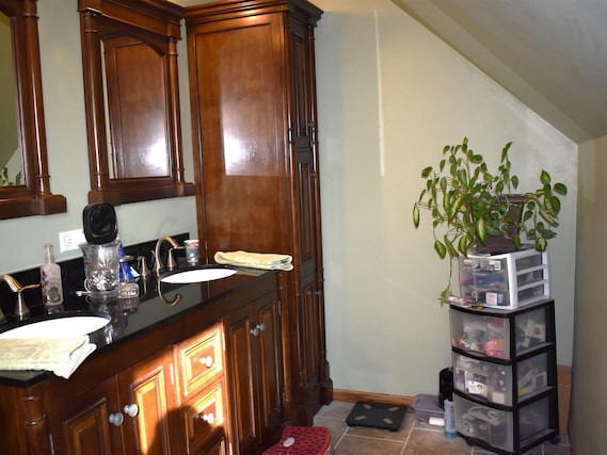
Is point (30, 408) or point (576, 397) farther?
point (576, 397)

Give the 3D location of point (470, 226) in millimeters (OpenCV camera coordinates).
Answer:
(800, -5, 2804)

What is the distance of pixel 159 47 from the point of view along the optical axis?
285 centimetres

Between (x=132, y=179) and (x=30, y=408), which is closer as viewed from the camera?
(x=30, y=408)

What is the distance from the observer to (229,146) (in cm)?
307

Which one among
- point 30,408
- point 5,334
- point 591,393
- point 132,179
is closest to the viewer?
point 30,408

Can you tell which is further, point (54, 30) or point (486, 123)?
point (486, 123)

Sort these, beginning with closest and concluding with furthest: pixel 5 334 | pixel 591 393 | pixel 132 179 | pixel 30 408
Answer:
pixel 30 408, pixel 5 334, pixel 591 393, pixel 132 179

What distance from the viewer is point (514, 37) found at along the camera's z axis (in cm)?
164

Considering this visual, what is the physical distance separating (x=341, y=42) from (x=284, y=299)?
152 centimetres

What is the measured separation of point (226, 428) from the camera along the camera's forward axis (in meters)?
2.35

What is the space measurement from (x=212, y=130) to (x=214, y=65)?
334 mm

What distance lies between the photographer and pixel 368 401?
347cm

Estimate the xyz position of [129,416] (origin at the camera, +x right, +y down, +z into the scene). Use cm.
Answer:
(-53, 58, 178)

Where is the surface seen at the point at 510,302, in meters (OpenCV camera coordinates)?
(0.96, 0.35, 2.72)

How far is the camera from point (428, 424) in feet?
10.4

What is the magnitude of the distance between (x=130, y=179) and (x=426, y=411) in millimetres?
1984

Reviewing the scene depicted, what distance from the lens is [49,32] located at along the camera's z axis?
7.29ft

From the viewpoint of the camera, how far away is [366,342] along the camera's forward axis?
11.4 feet

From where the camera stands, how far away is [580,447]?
2435 millimetres

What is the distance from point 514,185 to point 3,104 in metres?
2.29

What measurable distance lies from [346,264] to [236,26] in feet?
4.82

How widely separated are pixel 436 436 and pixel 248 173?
1688 millimetres
